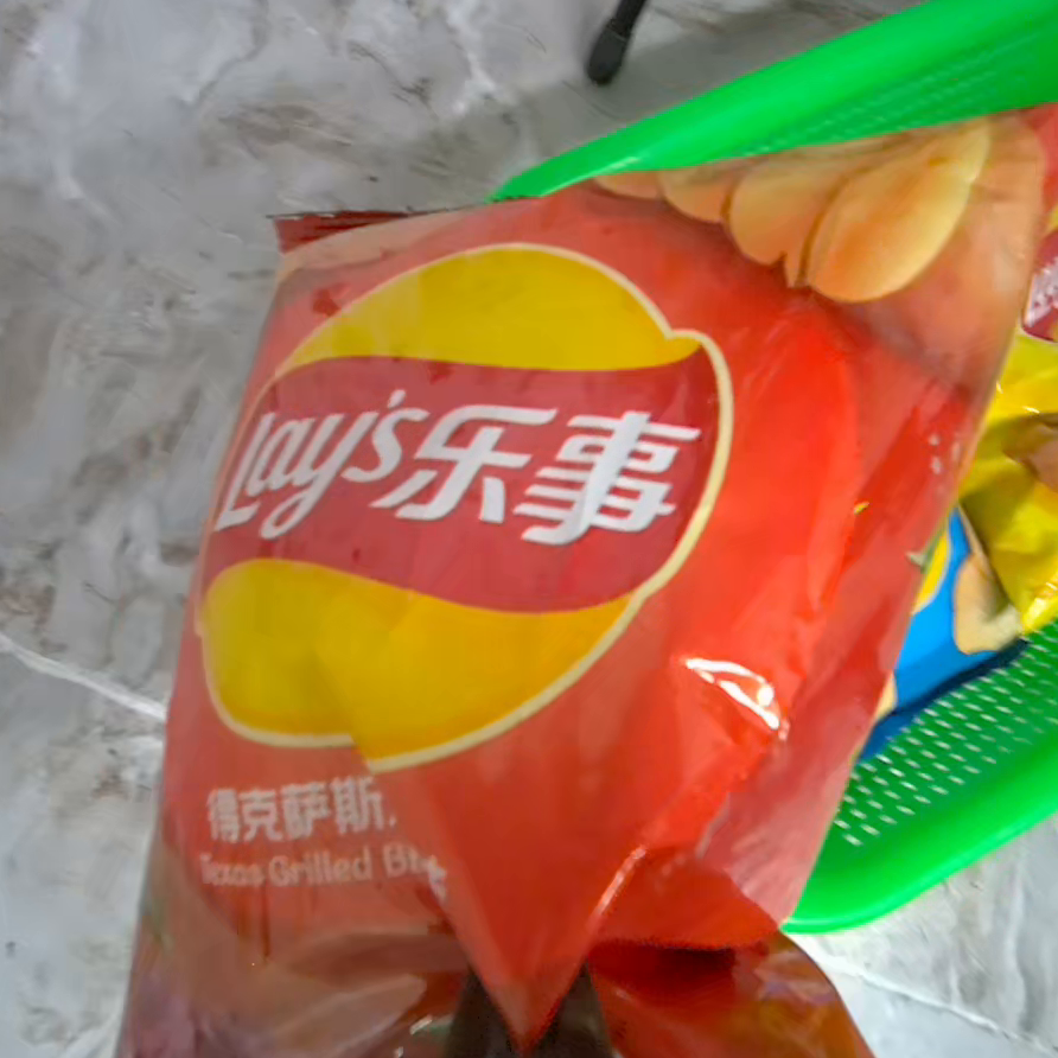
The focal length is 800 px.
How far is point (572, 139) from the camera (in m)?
0.397
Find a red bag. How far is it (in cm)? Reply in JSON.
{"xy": [592, 470], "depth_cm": 9.8}
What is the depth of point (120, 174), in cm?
37.2
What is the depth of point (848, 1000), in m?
0.345
